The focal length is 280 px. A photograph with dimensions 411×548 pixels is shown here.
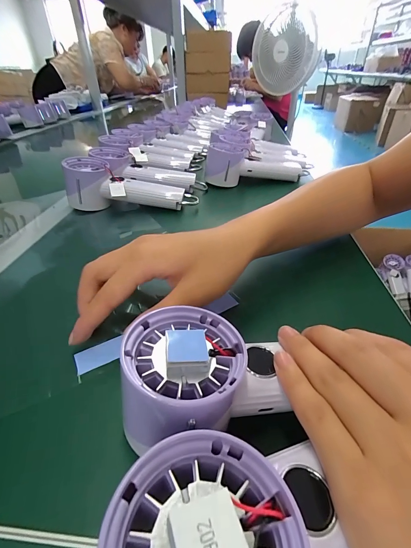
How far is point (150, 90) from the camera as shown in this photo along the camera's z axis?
1817mm

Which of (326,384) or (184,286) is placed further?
(184,286)

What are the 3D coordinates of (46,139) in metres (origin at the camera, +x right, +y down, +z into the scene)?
(-0.600, -0.508, 1.050)

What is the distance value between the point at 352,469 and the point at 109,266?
189 millimetres

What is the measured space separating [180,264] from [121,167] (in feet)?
1.049

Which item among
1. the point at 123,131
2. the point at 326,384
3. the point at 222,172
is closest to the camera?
the point at 326,384

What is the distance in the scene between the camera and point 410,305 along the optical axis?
0.377 m

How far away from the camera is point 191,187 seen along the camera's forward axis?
18.14 inches

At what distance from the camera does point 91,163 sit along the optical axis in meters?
0.418

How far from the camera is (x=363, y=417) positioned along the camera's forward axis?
11.4cm

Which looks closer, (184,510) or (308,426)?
(184,510)

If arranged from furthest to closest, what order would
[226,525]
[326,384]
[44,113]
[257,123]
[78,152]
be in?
[78,152] → [44,113] → [257,123] → [326,384] → [226,525]

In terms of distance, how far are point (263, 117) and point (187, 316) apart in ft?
2.493

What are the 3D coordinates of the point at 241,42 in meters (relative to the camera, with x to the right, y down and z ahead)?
(0.234, -1.511, 1.811)

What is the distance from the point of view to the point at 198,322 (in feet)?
0.543

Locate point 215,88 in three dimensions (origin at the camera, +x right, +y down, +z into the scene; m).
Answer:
(0.043, -0.830, 1.240)

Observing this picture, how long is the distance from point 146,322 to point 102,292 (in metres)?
0.061

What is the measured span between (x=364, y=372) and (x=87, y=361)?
0.592ft

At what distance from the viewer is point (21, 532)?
131mm

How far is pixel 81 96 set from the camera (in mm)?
1261

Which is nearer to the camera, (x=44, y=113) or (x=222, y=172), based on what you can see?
(x=222, y=172)

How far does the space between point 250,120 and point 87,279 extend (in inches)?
28.45

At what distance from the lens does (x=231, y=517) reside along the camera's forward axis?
0.086 meters
